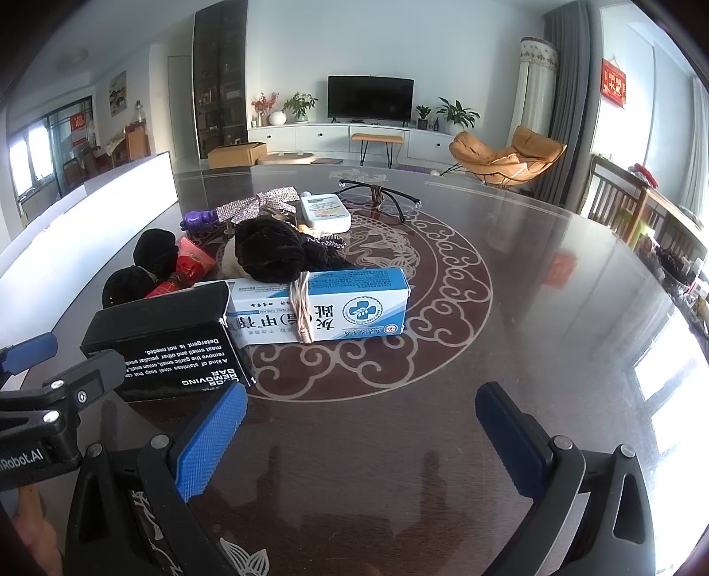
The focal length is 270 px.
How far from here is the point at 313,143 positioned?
7.952 feet

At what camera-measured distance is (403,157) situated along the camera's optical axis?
7.743 feet

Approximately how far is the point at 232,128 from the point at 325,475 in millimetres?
3525

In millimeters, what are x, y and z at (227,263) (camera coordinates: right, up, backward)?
(-102, 32, -193)

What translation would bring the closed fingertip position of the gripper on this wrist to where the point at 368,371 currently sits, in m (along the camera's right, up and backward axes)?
(0.005, -0.004, -0.036)

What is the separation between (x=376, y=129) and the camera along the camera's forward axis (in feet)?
7.311

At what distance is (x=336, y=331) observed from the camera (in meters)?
0.173

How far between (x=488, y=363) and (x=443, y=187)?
1.254ft

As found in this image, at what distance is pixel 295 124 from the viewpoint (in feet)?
7.627

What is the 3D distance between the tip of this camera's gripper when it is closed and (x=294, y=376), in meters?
0.050

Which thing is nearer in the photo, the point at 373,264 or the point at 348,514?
the point at 348,514

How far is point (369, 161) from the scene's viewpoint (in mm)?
2431

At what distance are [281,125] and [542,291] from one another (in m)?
3.007

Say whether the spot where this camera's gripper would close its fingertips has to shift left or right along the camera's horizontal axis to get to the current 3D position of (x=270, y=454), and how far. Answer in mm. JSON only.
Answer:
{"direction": "left", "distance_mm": 47}

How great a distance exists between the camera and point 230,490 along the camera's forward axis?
0.103 meters

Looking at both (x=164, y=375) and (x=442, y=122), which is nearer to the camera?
(x=164, y=375)

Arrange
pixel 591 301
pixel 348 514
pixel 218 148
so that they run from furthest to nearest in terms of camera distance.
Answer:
pixel 218 148 → pixel 591 301 → pixel 348 514

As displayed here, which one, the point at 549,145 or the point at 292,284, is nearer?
the point at 292,284

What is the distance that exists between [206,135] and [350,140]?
192.0cm

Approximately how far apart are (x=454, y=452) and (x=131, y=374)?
0.189 metres

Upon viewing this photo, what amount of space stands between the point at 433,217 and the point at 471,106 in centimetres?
267.9

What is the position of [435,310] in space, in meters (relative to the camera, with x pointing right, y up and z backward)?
(0.060, -0.005, -0.207)

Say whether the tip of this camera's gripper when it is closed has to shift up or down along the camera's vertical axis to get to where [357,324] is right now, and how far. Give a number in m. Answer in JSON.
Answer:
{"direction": "up", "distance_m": 0.025}

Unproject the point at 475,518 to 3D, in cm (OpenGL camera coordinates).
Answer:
(5.9, -10.7, -9.6)

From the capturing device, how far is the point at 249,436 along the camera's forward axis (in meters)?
0.128

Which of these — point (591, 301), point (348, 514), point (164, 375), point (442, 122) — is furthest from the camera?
point (442, 122)

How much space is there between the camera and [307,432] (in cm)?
13.3
